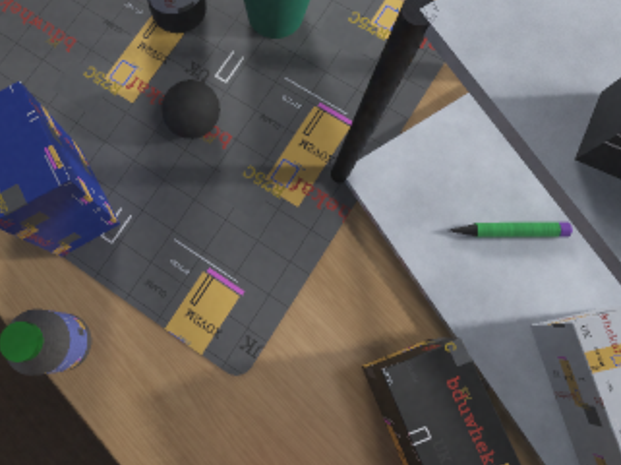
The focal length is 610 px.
**Question:** Range to the box at (x=29, y=173)? Answer in a sentence.
**Answer:** The distance between the camera and the box at (x=29, y=173) comes out to 16.4 inches.

**Question:** If I drew a straight line from the spot at (x=443, y=384) to the box at (x=29, y=173), how long would it be? Answer in a sentence.
**Answer:** The direct distance between the spot at (x=443, y=384) and the box at (x=29, y=173) works out to 13.6 inches.

**Question:** The spot at (x=443, y=384): more than 30 inches from the lens or not? Reply YES or NO.
**Answer:** NO

**Question:** Let me check the distance from the spot at (x=196, y=8) to the spot at (x=565, y=460). Answer in a sentence.
**Answer:** The spot at (x=196, y=8) and the spot at (x=565, y=460) are 20.7 inches apart.

